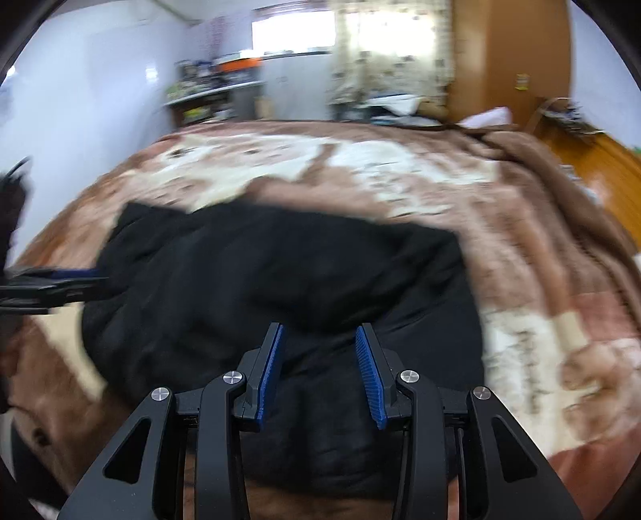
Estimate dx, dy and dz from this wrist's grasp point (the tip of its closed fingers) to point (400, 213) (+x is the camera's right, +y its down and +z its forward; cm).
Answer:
(16.6, -14.9, 34.4)

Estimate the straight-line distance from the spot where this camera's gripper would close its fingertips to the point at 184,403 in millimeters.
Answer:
80

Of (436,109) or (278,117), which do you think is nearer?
(436,109)

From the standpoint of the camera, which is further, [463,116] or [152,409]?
[463,116]

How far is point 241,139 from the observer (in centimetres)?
90.2

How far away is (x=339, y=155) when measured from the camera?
2.380ft

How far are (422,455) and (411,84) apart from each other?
79.73 inches

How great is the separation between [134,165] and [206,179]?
48.4 cm

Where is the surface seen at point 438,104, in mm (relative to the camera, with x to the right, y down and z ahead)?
(849, -1163, 1291)

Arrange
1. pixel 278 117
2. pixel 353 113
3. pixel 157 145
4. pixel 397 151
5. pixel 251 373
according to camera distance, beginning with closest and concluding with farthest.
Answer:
pixel 251 373
pixel 397 151
pixel 157 145
pixel 353 113
pixel 278 117

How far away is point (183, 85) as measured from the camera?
4.581 ft

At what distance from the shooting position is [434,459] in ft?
0.134

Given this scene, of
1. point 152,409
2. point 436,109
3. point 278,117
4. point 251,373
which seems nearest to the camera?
point 152,409

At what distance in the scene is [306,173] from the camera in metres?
0.627

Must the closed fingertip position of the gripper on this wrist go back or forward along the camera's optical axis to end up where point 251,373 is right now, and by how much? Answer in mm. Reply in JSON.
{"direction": "back", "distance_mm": 51}

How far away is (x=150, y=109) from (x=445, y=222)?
6.884 ft

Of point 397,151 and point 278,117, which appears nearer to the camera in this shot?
point 397,151

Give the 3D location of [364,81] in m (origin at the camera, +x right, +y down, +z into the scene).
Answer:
(0.338, -1.362, 1.384)

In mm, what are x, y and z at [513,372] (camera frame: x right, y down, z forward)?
(270, 142, 236)

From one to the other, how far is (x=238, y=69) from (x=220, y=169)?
1506 millimetres

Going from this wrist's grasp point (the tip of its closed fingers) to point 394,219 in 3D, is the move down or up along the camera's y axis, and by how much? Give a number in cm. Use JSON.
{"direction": "up", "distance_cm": 13.4}

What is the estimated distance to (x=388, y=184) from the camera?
0.576 m

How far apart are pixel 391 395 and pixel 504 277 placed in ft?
1.286

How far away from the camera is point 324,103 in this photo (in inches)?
64.14

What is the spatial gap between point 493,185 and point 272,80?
188.6cm

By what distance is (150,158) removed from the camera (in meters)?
0.793

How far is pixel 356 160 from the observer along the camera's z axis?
0.694 meters
